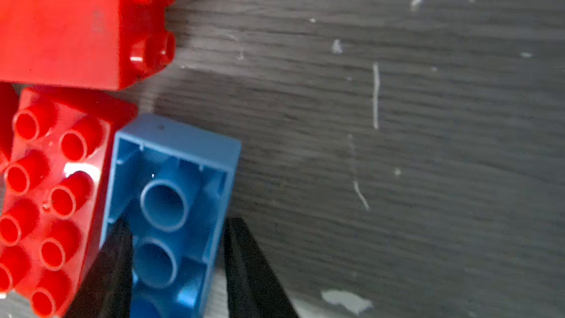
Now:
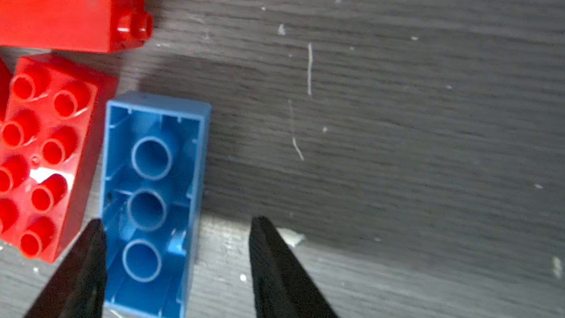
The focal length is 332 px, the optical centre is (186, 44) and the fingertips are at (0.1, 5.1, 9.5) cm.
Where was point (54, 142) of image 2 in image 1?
[64, 190]
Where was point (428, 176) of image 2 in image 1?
[548, 238]
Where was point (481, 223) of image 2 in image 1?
out of view
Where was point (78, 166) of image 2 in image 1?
[93, 216]
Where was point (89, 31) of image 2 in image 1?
[95, 63]
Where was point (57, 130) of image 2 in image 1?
[66, 176]
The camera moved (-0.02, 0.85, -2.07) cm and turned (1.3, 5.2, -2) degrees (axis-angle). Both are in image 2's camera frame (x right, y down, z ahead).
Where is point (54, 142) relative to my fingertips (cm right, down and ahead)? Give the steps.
Same point in image 1: (64, 190)
Lens distortion: small
Corrected for the turn = (64, 190) rotated by (-1.3, -5.2, 2) degrees = (22, 200)
Disparity in y = 200 - 142 = 58 px
Pixels from centre = 200 - 44 = 156 px
Depth = (focal length × move down - pixels from centre × move ahead) / disparity = (332 × 0.85 - 156 × (-2.07)) / 58 = (282.2 - (-322.92)) / 58 = 605.12 / 58 = 10.4 cm
Right of the camera ≈ -4.1 cm
Down from the camera ≈ 2.9 cm
From the fingertips = (right, down, depth) - fingertips = (-4.1, 2.9, 10.4) - (0.1, 5.1, 9.5) = (-4.2, -2.2, 0.9) cm
If I closed now, would that point be between the fingertips? no
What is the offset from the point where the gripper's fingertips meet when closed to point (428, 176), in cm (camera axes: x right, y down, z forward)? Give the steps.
Same point in image 1: (548, 238)
Lens distortion: small
Corrected for the turn = (548, 238) rotated by (-1.3, -5.2, 2) degrees = (486, 242)
Disparity in y = 242 - 176 = 66 px
Pixels from centre = 242 - 44 = 198 px
Depth = (focal length × move down - pixels from centre × move ahead) / disparity = (332 × 0.85 - 198 × (-2.07)) / 66 = (282.2 - (-409.86)) / 66 = 692.06 / 66 = 10.5 cm
Right of the camera ≈ 7.7 cm
Down from the camera ≈ 3.9 cm
From the fingertips = (right, down, depth) - fingertips = (7.7, 3.9, 10.5) - (0.1, 5.1, 9.5) = (7.6, -1.2, 1.0) cm
If I closed now, would that point be between the fingertips? no
